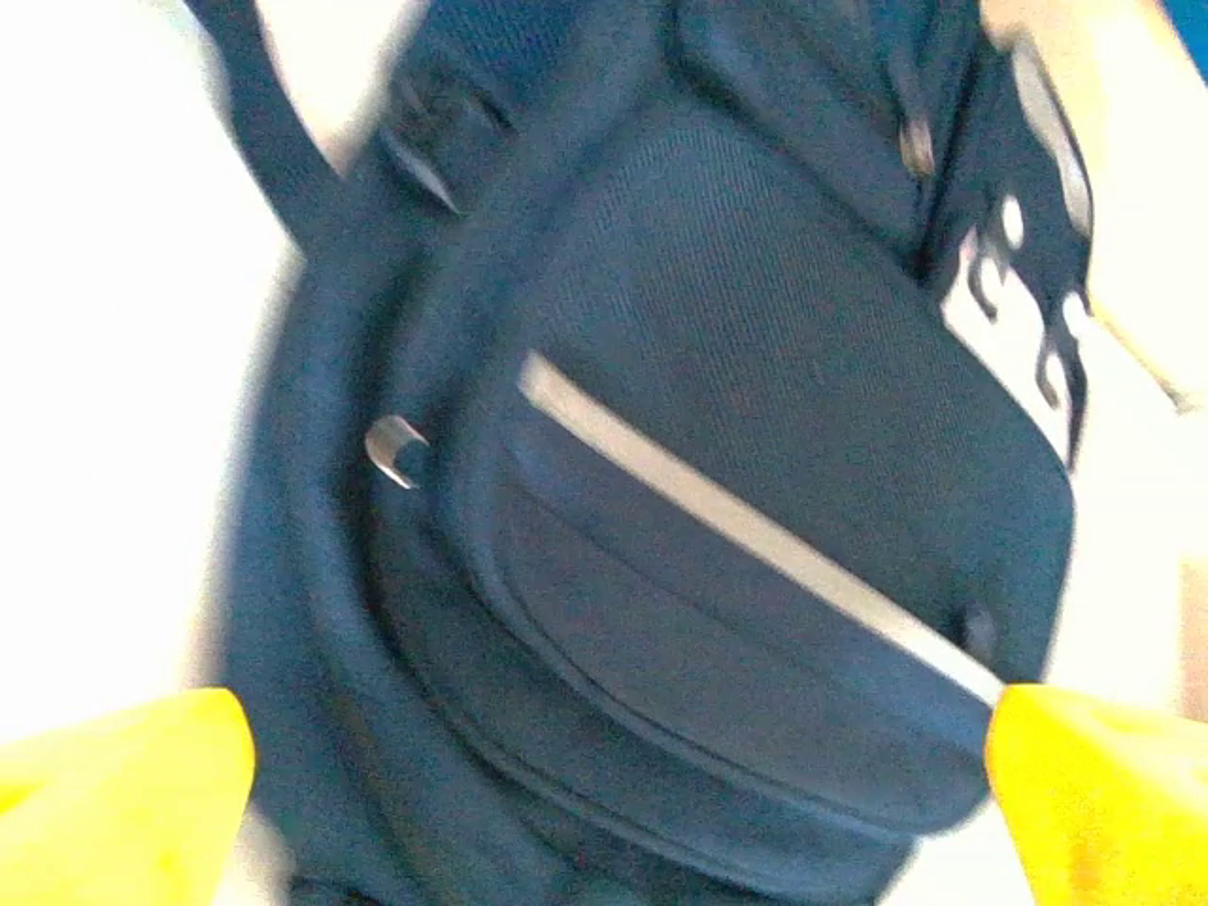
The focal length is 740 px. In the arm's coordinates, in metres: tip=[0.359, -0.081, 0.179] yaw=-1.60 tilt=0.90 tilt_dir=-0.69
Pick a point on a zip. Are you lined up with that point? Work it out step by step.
Zip: at (548, 387)
Where the gripper would land if it went straight down: (332, 663)
Error right in the image ≈ 0.035 m
Error up in the image ≈ 0.067 m
Image right, in the arm's axes = (cos(yaw), sin(yaw)) = (cos(-1.60), sin(-1.60)) = (-0.029, -1.000)
Image up, in the arm's axes = (-sin(yaw), cos(yaw)) = (1.000, -0.029)
Move = error right × image right + error up × image up = 0.035 × (-0.029, -1.000) + 0.067 × (1.000, -0.029) = (0.066, -0.037) m
New position = tip + move = (0.359, -0.081) + (0.066, -0.037) = (0.425, -0.118) m
Distance to move = √(0.066² + (-0.037)²) = 0.076 m
Lined up (within 0.02 m)? 0.076 ≥ 0.02, so no
